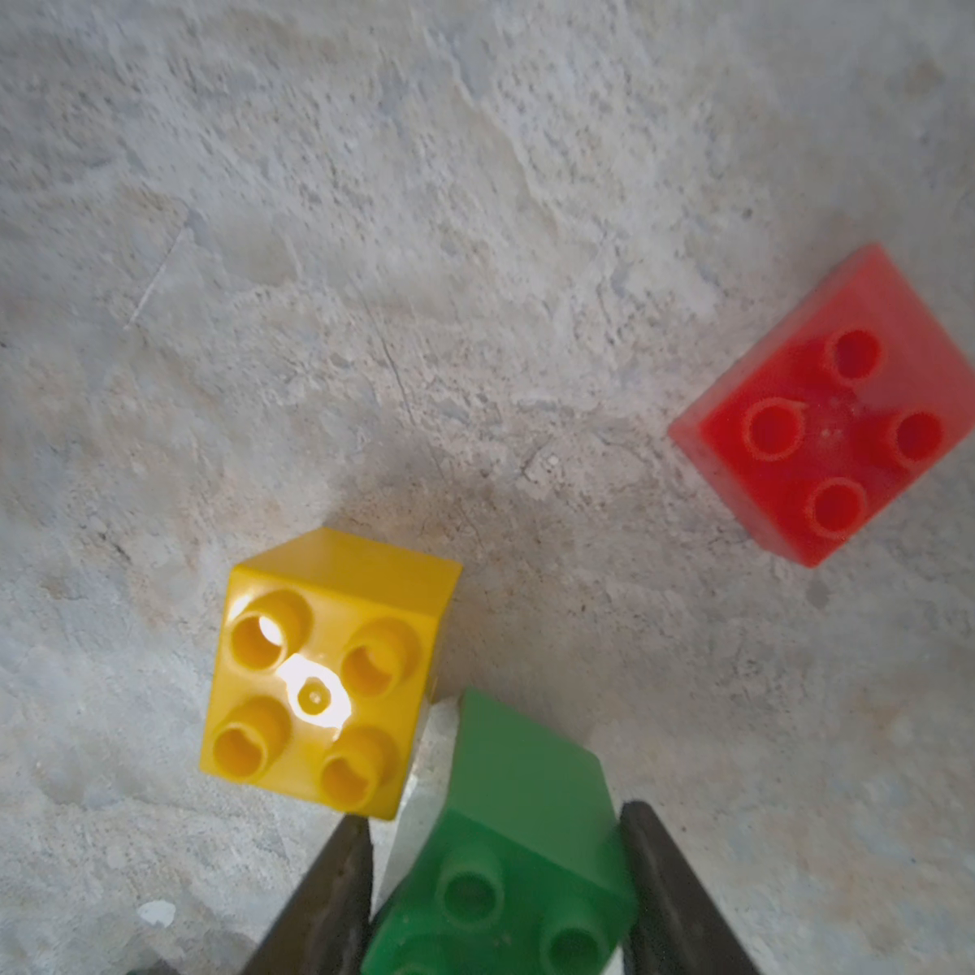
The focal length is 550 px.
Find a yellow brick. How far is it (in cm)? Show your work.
Position in the image: (326, 658)
Edges: (219, 639), (428, 694)
Span in pixels = sqrt((428 - 219)^2 + (694 - 639)^2) = 216 px
True span: about 3.2 cm
Distance from the camera = focal length * true span / span in pixels = 550 * 3.2 / 216 = 8.1 cm
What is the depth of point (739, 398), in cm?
9.2
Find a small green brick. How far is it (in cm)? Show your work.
Position in the image: (515, 899)
Edges: (430, 837), (635, 914)
Span in pixels = sqrt((635 - 430)^2 + (914 - 837)^2) = 219 px
True span: about 3.0 cm
Distance from the camera = focal length * true span / span in pixels = 550 * 3.0 / 219 = 7.5 cm
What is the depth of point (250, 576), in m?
0.082
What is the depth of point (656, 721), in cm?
11.9
